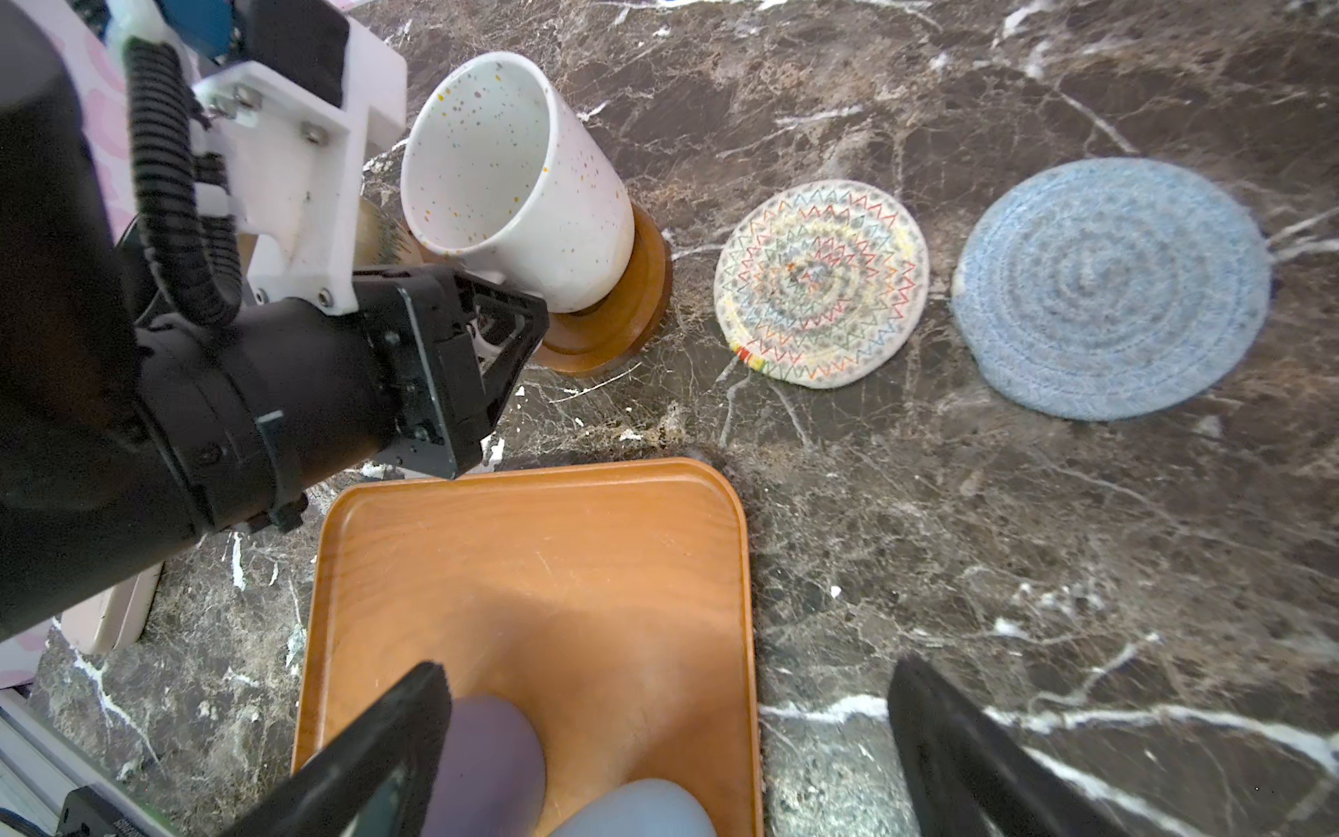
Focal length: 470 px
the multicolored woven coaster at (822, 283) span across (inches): 4.1
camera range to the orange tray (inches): 10.1
